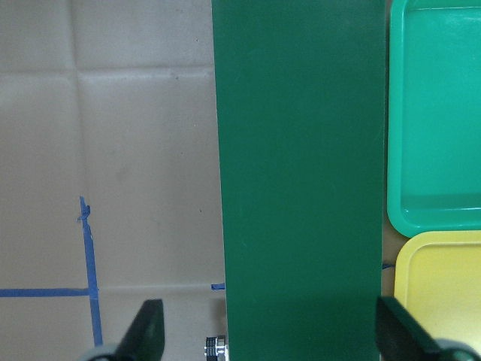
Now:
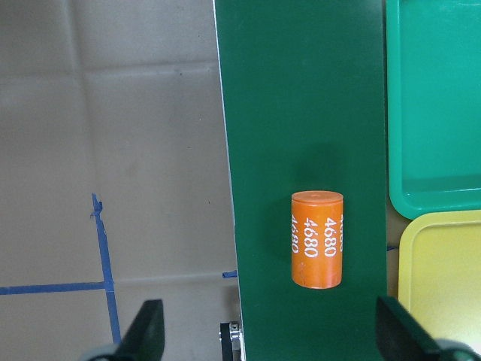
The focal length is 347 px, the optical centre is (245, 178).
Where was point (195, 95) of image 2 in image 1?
[190, 99]
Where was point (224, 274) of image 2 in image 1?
[213, 286]
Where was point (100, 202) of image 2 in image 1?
[88, 206]
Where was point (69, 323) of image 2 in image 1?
[51, 330]
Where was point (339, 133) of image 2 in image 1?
[336, 145]
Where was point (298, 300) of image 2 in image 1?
[288, 317]
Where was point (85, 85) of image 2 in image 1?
[78, 85]
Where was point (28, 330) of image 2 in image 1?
[8, 335]
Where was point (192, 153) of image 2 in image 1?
[185, 160]
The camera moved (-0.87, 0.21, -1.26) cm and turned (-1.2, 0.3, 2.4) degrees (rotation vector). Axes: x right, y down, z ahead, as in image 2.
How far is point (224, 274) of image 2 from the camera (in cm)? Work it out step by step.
In image 1: (213, 286)
Lens distortion: small
Without the rotation = (213, 286) rotated by (1.2, -0.3, -2.4) degrees = (216, 279)
Disparity in x = 216 - 224 = -8 px, too small to triangulate
Estimated depth ~ 41.6 cm
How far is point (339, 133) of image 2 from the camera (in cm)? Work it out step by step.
In image 1: (336, 145)
Lens distortion: small
Without the rotation = (336, 145) rotated by (1.2, -0.3, -2.4) degrees = (333, 134)
Disparity in x = 333 - 339 = -6 px, too small to triangulate
Estimated depth ~ 32.2 cm
